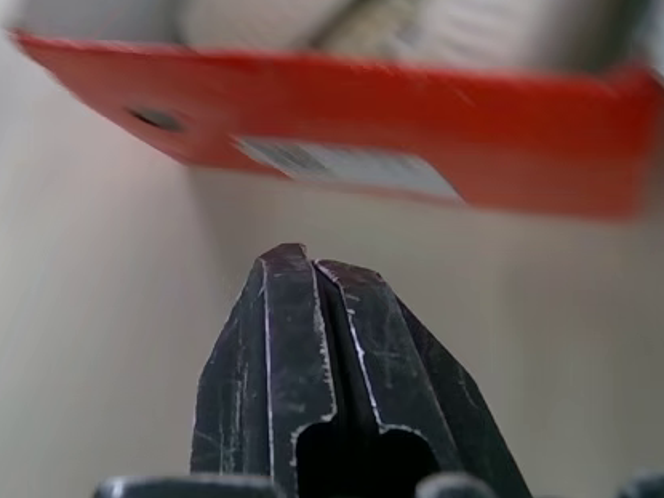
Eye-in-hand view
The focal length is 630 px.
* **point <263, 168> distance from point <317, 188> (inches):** 0.7
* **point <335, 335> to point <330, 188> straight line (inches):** 4.1
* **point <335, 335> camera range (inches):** 2.8
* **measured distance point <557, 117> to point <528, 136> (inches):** 0.4
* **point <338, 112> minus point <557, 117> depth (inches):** 1.0
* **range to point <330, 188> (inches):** 6.8
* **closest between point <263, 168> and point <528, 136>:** point <528, 136>
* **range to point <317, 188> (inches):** 6.9
